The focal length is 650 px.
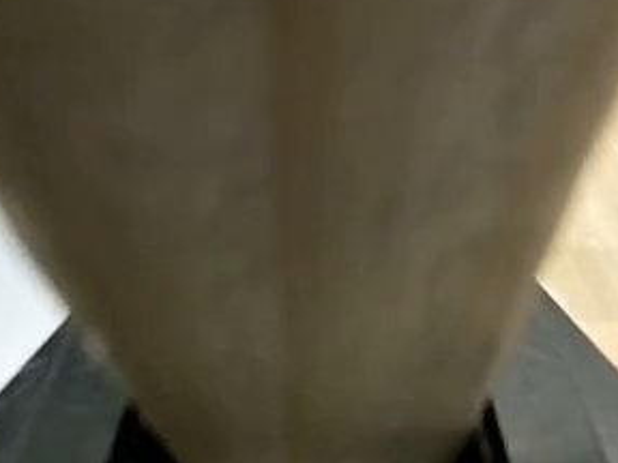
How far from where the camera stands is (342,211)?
0.041 m

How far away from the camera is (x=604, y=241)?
0.144 m

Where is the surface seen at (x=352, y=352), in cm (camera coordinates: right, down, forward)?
(0.4, 1.0, 5.4)

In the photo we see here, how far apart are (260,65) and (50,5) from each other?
0.011m

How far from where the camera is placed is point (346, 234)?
4.3cm

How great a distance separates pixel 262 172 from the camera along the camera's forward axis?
3.9 cm

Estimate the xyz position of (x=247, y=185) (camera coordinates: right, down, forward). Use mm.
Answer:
(-4, -3, 40)

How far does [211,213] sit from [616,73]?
2.7 centimetres

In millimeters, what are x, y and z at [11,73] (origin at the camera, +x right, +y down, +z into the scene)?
(-16, -8, 34)

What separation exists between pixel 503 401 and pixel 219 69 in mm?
44

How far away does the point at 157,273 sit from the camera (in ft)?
0.152

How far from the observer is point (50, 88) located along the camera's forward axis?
34 mm

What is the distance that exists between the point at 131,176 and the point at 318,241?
1.3cm

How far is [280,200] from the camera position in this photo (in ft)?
0.133

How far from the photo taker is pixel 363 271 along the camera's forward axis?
0.151 feet

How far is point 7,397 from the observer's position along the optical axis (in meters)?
0.068

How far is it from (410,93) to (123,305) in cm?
2.8
